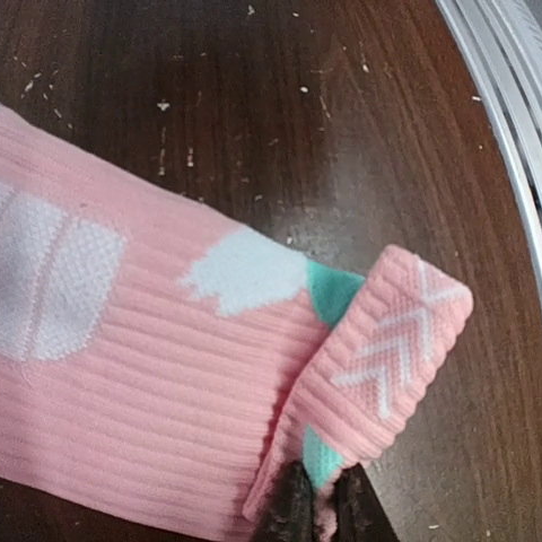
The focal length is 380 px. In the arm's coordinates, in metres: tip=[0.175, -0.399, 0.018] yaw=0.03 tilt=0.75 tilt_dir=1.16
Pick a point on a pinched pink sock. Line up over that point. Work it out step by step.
Pinched pink sock: at (148, 355)
Going straight down, the gripper lands at: (324, 479)
Offset right in the picture ≈ -0.045 m
Offset up in the picture ≈ 0.032 m
Picture right, in the arm's axes = (cos(yaw), sin(yaw)) = (cos(0.03), sin(0.03)) = (1.000, 0.030)
Picture up, in the arm's axes = (-sin(yaw), cos(yaw)) = (-0.030, 1.000)
Move = offset right × picture right + offset up × picture up = -0.045 × (1.000, 0.030) + 0.032 × (-0.030, 1.000) = (-0.046, 0.031) m
Target = tip + move = (0.175, -0.399) + (-0.046, 0.031) = (0.129, -0.368) m
Length of the move = √((-0.046)² + 0.031²) = 0.055 m
Lined up before moving (within 0.02 m)? 0.055 ≥ 0.02, so no
